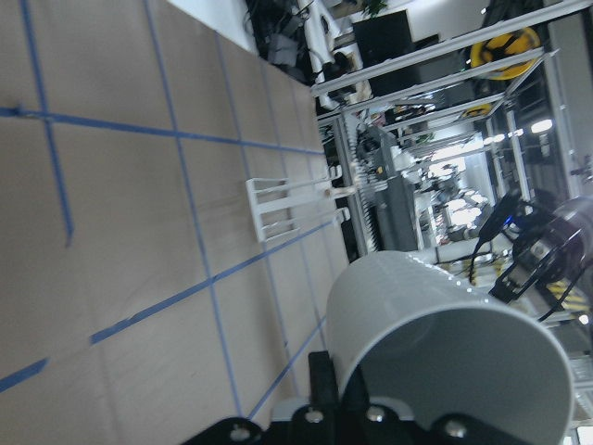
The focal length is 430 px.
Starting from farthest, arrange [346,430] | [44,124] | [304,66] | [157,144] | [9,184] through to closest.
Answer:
[304,66]
[157,144]
[44,124]
[9,184]
[346,430]

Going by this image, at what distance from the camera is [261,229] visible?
915 millimetres

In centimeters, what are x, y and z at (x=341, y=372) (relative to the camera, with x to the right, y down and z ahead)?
(1.3, 4.7, 13.7)

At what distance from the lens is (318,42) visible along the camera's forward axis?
2.223 m

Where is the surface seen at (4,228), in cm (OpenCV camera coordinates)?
(-26.7, 0.4, 38.8)

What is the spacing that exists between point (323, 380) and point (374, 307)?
0.029 metres

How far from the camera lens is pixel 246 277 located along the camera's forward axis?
815 mm

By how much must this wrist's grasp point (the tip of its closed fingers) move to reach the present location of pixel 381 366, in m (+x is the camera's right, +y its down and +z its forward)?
(0.028, 0.013, 0.054)

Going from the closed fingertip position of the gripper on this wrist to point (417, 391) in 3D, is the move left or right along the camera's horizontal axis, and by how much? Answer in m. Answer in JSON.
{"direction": "right", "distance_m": 0.041}

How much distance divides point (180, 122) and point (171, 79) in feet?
0.247

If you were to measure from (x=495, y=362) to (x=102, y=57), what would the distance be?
584mm

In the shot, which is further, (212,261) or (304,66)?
(304,66)

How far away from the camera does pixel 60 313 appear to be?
0.425m

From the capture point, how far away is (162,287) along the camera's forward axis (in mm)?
580

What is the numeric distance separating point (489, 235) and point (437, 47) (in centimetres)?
99.4

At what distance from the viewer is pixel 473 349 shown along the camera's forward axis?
181 mm

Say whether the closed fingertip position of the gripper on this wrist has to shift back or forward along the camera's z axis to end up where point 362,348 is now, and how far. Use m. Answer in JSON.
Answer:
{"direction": "back", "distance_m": 0.035}

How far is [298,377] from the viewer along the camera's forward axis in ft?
3.117

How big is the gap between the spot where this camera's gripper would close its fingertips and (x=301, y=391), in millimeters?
850

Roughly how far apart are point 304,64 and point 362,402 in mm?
1529

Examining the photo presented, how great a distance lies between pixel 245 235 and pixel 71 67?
0.431m

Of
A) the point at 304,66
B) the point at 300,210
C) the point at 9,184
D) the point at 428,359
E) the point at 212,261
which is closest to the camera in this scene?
the point at 428,359

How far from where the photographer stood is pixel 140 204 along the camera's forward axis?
57.2 cm

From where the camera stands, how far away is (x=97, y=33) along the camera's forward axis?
1.848ft

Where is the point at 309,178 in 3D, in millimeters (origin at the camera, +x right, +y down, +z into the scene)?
(31, -144, 1352)

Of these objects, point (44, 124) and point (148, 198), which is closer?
point (44, 124)
